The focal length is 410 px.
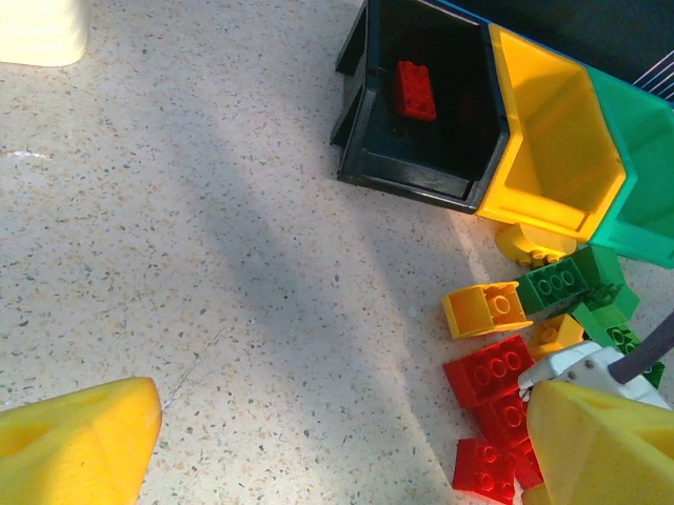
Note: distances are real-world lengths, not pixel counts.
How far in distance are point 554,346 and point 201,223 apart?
0.893 ft

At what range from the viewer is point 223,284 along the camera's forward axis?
26.5cm

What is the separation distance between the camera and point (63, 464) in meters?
0.063

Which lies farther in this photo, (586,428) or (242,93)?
(242,93)

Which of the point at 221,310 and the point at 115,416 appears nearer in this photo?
the point at 115,416

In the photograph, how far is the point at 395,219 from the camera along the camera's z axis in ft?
1.113

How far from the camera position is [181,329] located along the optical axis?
9.59 inches

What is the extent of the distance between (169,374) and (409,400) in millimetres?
154

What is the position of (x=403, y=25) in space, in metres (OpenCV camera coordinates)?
(0.061, -0.207, 0.371)

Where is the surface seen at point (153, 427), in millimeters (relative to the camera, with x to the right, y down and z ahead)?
(-41, 39, 91)

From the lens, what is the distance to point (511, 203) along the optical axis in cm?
33.7

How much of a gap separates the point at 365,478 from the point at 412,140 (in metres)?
0.280

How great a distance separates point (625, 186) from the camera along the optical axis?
349mm

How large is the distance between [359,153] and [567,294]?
219 mm

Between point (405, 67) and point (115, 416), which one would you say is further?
point (405, 67)

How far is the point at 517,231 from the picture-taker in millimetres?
346

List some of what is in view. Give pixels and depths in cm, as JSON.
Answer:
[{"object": "yellow bin", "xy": [553, 158], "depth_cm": 41.4}, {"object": "black bin", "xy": [407, 174], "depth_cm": 31.3}]

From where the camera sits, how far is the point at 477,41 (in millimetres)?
367
